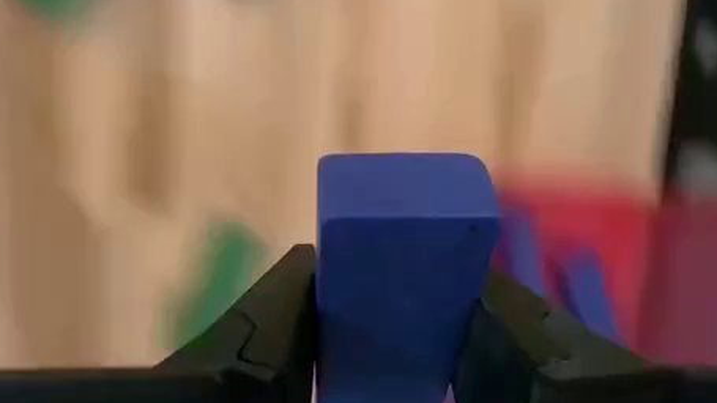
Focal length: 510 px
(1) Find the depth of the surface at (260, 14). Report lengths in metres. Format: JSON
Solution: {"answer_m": 0.260}
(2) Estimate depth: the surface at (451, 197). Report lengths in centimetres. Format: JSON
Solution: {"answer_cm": 7.3}
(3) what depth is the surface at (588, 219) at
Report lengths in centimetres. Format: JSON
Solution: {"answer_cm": 34.4}
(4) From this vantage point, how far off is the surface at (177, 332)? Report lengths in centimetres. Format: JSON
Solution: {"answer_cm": 27.4}
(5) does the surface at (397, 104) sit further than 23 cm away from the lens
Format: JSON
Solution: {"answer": true}
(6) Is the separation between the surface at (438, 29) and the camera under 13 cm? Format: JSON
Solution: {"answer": false}
